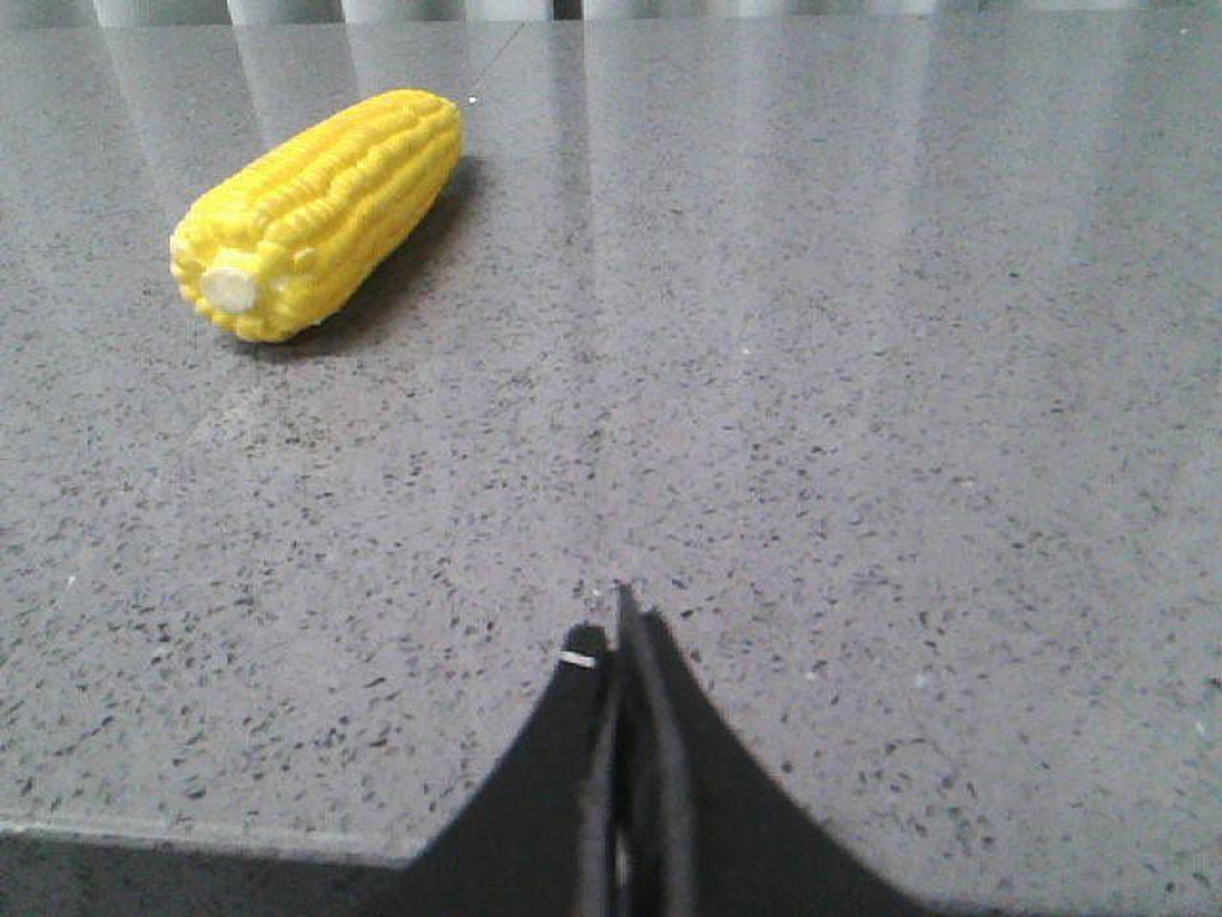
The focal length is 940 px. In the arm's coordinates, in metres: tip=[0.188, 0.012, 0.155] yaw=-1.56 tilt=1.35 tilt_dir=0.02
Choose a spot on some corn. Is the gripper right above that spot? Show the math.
Corn: pixel (273, 249)
Where the gripper would land: (648, 908)
Gap right in the image ≈ -0.095 m
Gap up in the image ≈ 0.167 m
Image right, in the arm's axes = (cos(yaw), sin(yaw)) = (cos(-1.56), sin(-1.56)) = (0.011, -1.000)
Image up, in the arm's axes = (-sin(yaw), cos(yaw)) = (1.000, 0.011)
Move = gap right × image right + gap up × image up = -0.095 × (0.011, -1.000) + 0.167 × (1.000, 0.011) = (0.166, 0.097) m
Goal = tip + move = (0.188, 0.012) + (0.166, 0.097) = (0.354, 0.109) m
Length of the move = √(0.166² + 0.097²) = 0.192 m
Lined up (within 0.02 m)? 0.192 ≥ 0.02, so no
